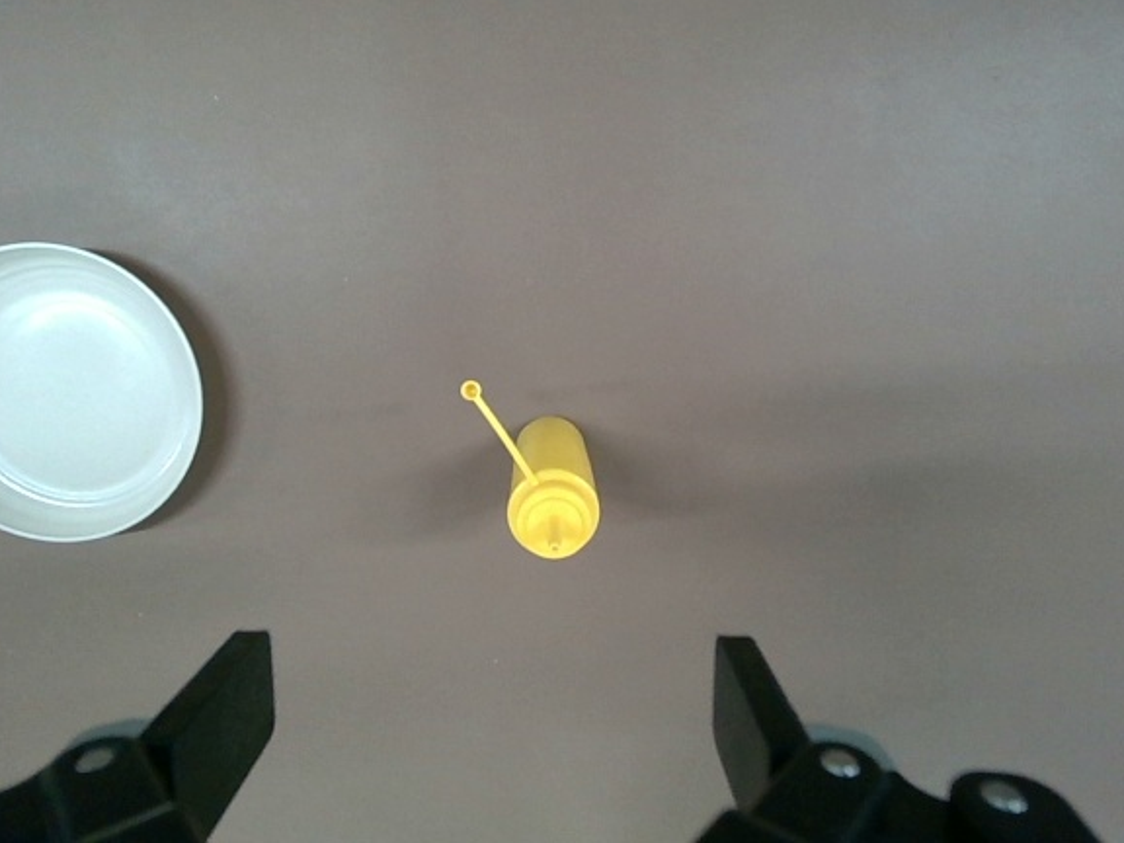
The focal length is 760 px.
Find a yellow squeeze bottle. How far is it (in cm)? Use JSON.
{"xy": [555, 506], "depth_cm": 37.7}
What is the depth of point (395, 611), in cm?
54.2
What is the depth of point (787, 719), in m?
0.117
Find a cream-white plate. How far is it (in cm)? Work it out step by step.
Pixel: (61, 385)
Edge pixels: (61, 246), (61, 541)
Size in pixels = 541 − 246 = 295 px
True size ≈ 19.8 cm
Distance from the camera = focal length × true size ÷ size in pixels = 760 × 19.8 ÷ 295 = 51.0 cm
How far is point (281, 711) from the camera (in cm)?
55.3
